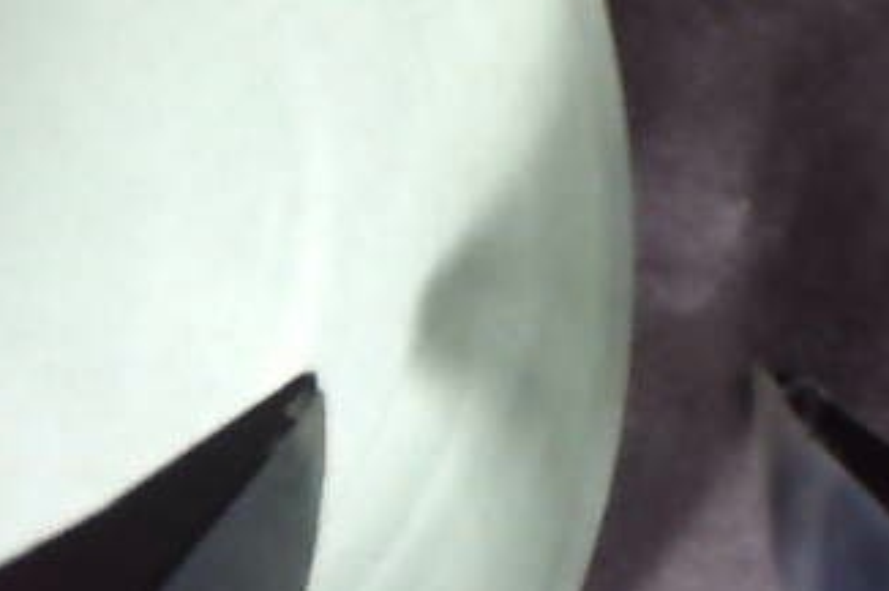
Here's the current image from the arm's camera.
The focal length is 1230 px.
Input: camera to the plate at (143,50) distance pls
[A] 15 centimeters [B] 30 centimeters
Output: A
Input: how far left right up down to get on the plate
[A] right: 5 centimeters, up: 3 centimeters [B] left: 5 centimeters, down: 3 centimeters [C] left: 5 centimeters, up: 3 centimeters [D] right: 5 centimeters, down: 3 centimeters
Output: C
